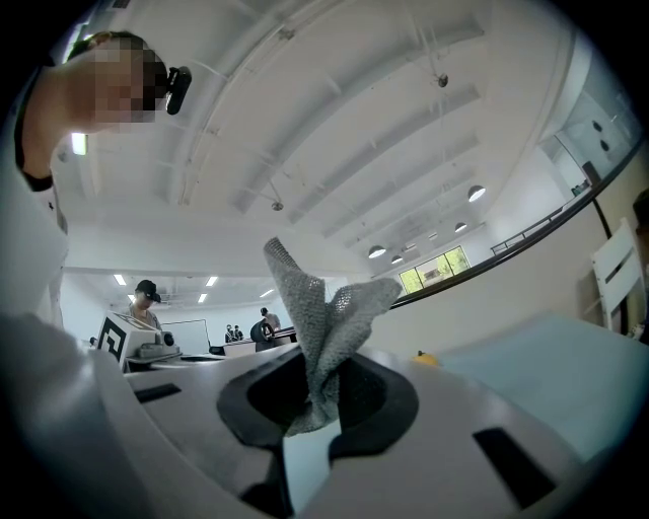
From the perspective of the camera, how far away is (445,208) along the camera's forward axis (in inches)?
185.77

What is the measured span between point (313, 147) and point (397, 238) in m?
5.114

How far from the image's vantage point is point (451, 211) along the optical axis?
4.865 meters

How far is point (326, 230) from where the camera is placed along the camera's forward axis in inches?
188.64

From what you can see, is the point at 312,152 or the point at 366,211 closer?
the point at 312,152

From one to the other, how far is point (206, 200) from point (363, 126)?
10.307 feet

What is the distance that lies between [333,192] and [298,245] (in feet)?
5.351

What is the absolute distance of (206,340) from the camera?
8.977ft

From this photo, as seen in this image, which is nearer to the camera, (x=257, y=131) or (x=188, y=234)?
(x=257, y=131)

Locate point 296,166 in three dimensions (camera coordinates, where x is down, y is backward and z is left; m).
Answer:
(-1.839, -2.585, 0.516)

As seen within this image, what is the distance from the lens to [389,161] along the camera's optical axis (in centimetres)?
298.0

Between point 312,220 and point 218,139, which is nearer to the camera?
point 218,139

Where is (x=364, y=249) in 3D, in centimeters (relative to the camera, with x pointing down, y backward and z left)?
(-58.8, -634.9, -173.1)

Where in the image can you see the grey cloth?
[318,324]

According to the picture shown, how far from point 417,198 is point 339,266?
3458 mm

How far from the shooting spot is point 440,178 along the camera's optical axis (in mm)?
3573

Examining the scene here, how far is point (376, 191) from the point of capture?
386.0cm

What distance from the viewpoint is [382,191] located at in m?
3.913
